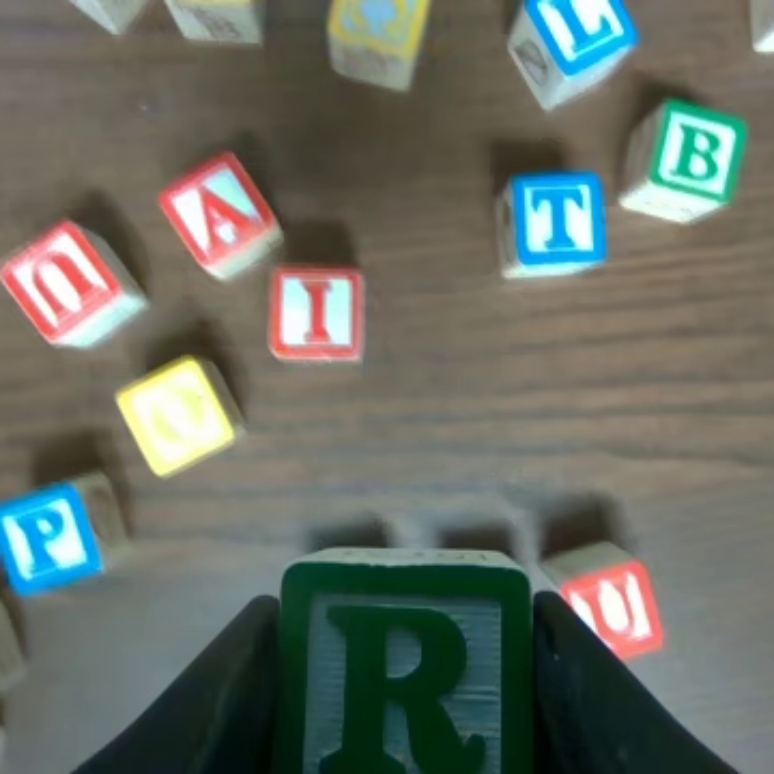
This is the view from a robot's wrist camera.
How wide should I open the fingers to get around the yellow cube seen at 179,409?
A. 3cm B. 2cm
A.
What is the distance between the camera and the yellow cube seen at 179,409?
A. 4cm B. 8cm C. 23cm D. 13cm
C.
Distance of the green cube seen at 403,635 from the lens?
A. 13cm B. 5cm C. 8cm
C.
